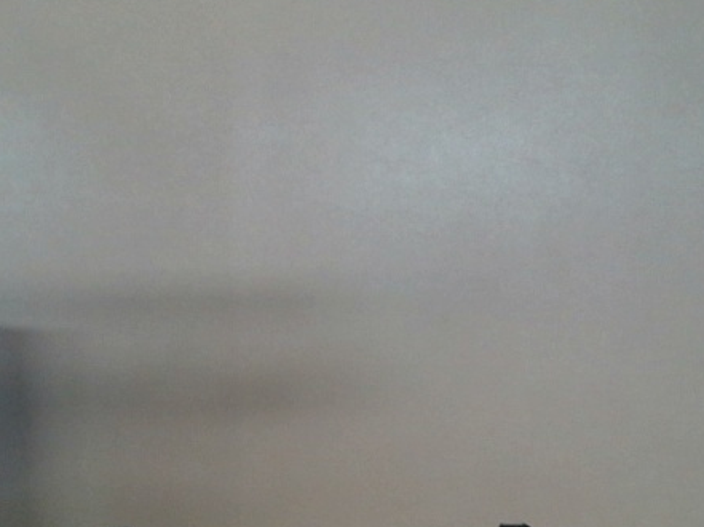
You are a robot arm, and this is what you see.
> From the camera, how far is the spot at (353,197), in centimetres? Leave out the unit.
61.6
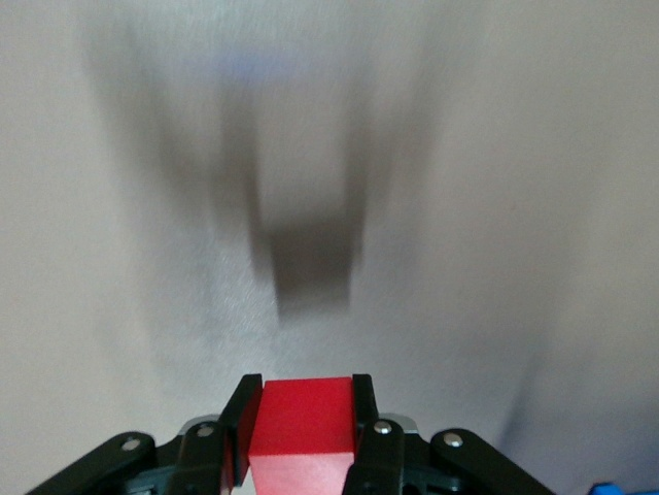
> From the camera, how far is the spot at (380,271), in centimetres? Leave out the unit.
19.8
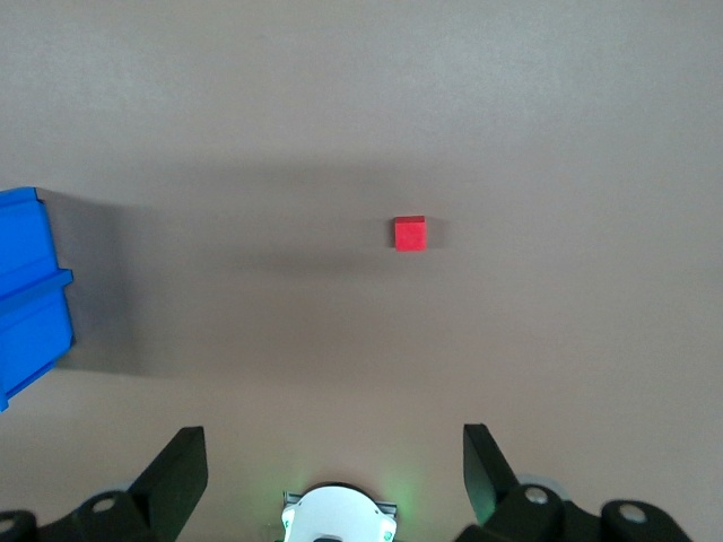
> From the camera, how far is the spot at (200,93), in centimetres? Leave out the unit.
51.8
